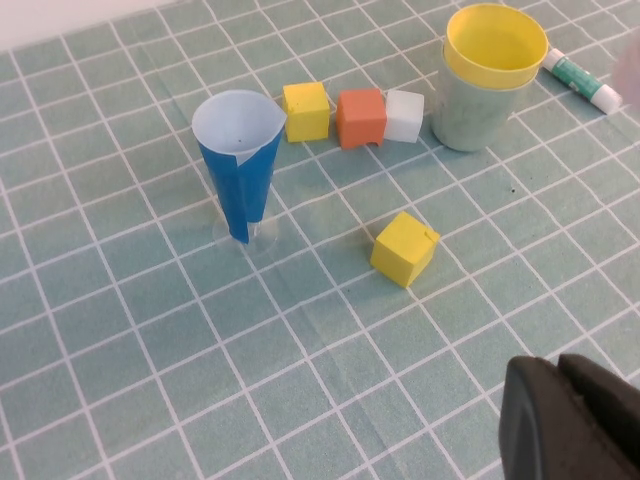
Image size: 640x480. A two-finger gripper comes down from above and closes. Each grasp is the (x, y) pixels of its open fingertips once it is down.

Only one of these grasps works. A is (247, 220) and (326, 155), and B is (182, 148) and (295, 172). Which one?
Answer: B

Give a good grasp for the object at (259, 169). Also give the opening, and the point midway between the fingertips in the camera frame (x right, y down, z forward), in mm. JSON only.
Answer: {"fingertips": [[180, 154], [301, 147]], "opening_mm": 79, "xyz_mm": [-52, -62, 397]}

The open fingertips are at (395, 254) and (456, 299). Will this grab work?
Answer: No

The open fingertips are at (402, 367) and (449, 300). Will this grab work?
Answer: No

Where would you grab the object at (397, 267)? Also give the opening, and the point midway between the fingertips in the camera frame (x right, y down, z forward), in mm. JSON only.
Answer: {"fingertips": [[372, 237], [432, 280]], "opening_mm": 58, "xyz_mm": [62, 10, 472]}

